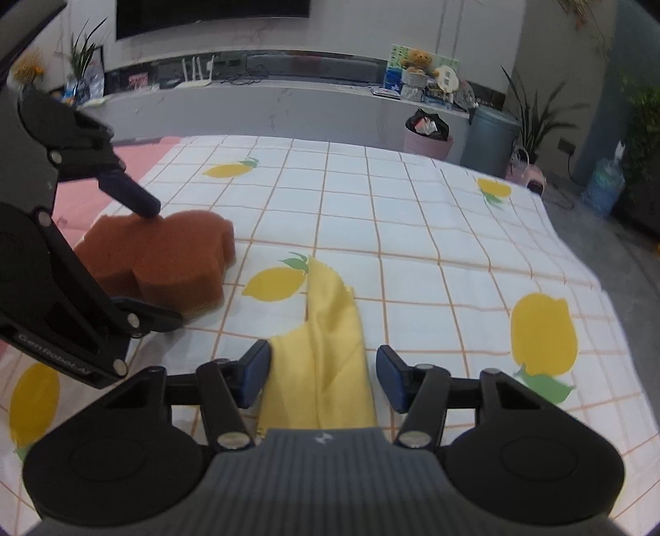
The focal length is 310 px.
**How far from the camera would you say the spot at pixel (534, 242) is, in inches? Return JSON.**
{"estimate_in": 11.2}

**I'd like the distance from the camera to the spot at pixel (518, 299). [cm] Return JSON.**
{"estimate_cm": 21.4}

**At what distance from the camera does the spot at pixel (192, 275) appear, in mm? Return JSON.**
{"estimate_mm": 160}

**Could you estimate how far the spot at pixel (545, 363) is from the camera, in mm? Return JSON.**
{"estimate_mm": 172}

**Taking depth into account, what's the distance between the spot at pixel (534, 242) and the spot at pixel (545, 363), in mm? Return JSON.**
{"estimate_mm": 168}

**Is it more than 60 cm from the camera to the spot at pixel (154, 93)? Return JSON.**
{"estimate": true}

